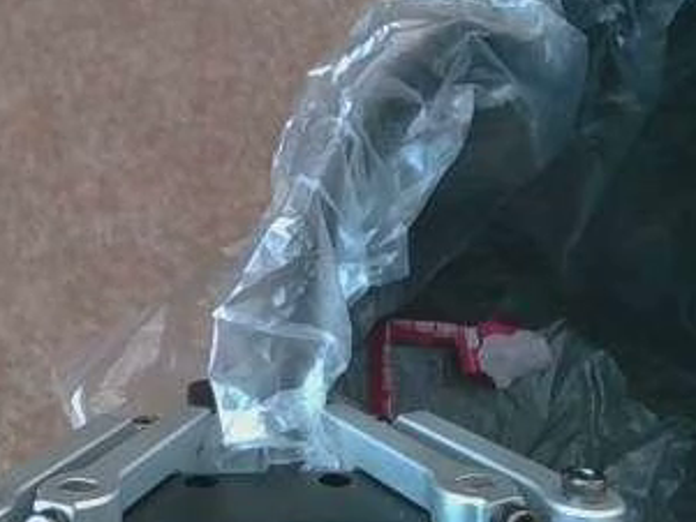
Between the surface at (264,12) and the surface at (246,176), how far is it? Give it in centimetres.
About 13.3 cm.
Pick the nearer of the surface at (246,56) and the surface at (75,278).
The surface at (75,278).
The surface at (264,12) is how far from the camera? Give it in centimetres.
About 62.1 cm.
